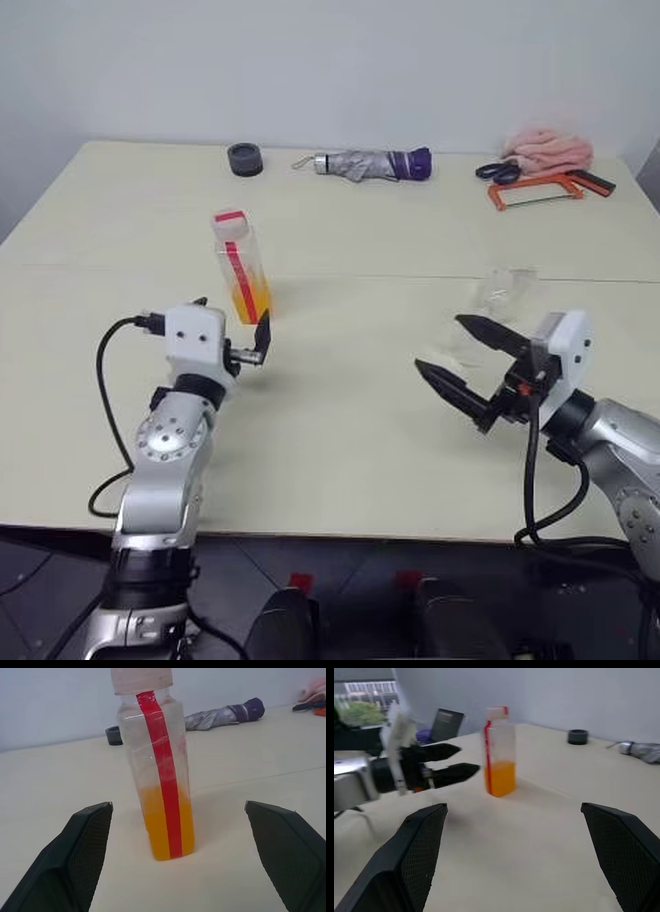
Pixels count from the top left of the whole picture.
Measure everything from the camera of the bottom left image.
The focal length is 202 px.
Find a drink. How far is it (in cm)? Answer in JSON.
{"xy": [166, 828], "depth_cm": 17.1}
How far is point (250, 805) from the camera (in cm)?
10.0
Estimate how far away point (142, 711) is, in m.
0.13
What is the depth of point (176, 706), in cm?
13.1
